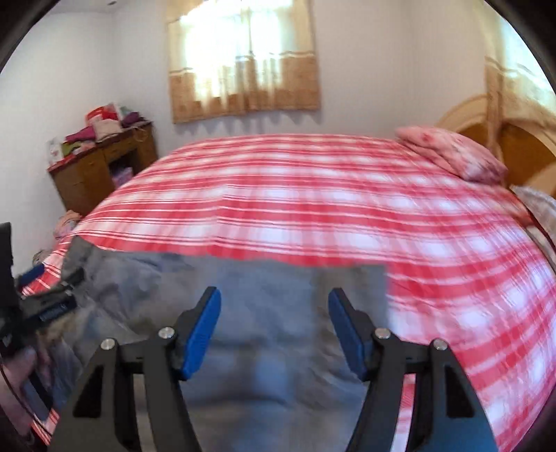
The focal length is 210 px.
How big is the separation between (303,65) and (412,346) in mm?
2005

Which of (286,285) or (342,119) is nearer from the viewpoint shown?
(286,285)

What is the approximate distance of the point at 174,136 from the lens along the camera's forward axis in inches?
74.90

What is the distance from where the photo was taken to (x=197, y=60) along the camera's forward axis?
1.373 m

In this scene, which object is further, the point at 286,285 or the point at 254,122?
the point at 254,122

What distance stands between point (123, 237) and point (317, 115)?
1834mm

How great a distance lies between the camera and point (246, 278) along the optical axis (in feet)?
0.917

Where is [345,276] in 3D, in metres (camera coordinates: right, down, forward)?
(0.101, 0.053, 0.271)

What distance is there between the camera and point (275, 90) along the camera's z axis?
1533 millimetres

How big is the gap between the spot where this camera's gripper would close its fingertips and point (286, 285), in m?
0.140

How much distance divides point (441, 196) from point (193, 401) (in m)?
0.706

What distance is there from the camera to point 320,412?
13.8cm

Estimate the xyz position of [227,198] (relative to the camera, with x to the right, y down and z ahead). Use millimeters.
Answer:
(-105, -92, 503)

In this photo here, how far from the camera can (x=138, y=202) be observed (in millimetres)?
547

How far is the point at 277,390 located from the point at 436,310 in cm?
23.3

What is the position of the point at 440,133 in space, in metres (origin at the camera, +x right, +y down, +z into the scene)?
(0.784, -0.477, 0.659)

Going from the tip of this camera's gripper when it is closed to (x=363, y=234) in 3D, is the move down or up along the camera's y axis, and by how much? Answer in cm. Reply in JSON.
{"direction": "up", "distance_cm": 4.0}

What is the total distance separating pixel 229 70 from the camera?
1.433 m

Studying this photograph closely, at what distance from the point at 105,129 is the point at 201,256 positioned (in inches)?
76.76

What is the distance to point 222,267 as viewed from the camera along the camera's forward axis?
300 mm

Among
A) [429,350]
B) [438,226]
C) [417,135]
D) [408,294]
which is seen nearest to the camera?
[429,350]

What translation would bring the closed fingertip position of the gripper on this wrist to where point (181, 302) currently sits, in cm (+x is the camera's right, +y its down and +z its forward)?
(-11.5, 4.8, 11.7)

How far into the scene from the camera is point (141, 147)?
5.612ft

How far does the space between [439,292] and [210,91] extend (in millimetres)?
2112

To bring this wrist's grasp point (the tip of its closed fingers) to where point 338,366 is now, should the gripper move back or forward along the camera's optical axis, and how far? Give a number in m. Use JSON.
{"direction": "forward", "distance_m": 0.045}

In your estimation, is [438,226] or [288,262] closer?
[288,262]

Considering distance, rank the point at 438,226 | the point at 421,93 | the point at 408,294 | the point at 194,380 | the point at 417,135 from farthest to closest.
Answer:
the point at 421,93 → the point at 417,135 → the point at 438,226 → the point at 408,294 → the point at 194,380
